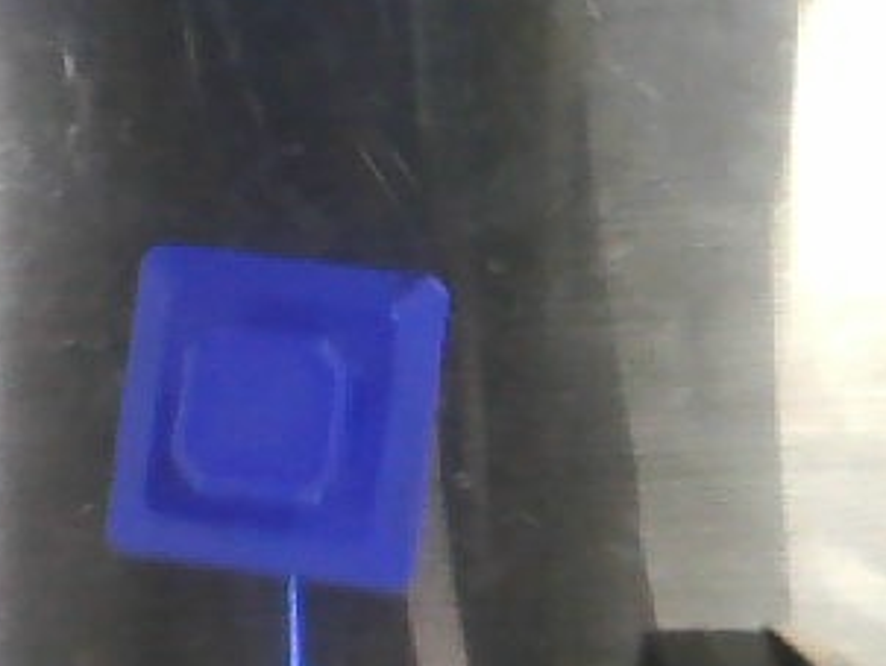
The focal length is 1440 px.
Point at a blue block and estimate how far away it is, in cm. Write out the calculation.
Pixel: (277, 429)
Opposite edges: (259, 574), (299, 262)
Span in pixels = √((299 − 259)² + (574 − 262)²) = 315 px
True span ≈ 4.6 cm
Distance = focal length × true span / span in pixels = 1440 × 4.6 / 315 = 21.0 cm
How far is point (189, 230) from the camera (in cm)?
28.0
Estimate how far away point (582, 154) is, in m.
0.273
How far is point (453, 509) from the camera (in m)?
0.270
